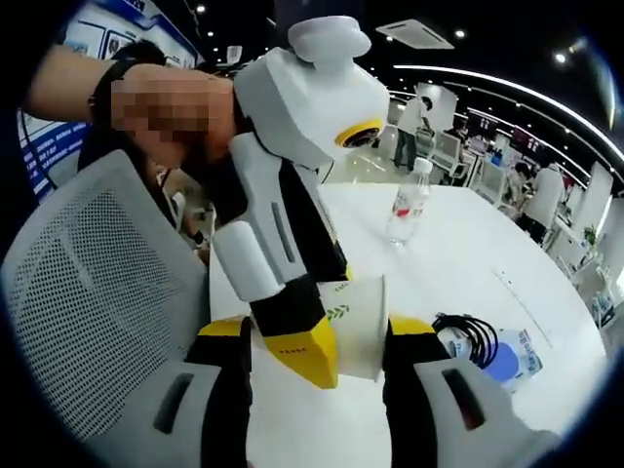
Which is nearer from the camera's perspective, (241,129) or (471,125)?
(241,129)

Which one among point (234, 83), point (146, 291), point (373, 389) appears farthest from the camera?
point (373, 389)

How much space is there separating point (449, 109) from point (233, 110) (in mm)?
6001

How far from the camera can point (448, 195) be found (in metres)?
0.702

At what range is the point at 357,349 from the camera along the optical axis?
3.63 inches

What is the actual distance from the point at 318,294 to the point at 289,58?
113mm

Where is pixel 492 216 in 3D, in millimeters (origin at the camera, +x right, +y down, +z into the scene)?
(733, -55, 619)

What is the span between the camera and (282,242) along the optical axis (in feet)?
0.278

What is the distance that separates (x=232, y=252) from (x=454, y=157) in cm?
298.5

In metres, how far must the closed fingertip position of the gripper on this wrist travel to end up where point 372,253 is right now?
0.249

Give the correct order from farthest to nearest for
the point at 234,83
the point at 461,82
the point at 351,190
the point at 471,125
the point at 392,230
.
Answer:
the point at 461,82 → the point at 471,125 → the point at 351,190 → the point at 392,230 → the point at 234,83

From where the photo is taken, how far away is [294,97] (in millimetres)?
73

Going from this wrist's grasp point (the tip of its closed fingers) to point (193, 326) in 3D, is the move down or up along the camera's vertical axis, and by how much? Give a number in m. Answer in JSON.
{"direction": "down", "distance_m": 0.060}

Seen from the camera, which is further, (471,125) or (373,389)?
(471,125)

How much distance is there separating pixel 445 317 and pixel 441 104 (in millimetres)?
5822

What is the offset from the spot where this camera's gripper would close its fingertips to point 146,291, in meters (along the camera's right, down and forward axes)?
(-0.174, 0.003, 0.015)

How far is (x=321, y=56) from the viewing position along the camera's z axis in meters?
0.067

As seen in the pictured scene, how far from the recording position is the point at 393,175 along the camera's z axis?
3119mm

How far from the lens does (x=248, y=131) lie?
83 millimetres

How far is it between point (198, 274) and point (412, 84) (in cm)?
608.3

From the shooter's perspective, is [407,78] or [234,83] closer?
[234,83]

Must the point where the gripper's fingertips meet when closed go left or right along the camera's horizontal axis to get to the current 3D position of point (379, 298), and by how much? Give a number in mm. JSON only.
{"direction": "right", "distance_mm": 22}

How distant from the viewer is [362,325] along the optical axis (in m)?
0.095

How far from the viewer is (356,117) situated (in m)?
0.083

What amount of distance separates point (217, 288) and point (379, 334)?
0.776 ft

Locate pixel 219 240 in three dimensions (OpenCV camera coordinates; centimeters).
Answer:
(-3.6, 0.4, 7.2)

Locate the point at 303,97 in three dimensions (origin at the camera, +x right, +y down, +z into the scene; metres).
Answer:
(-0.005, -0.056, 0.073)
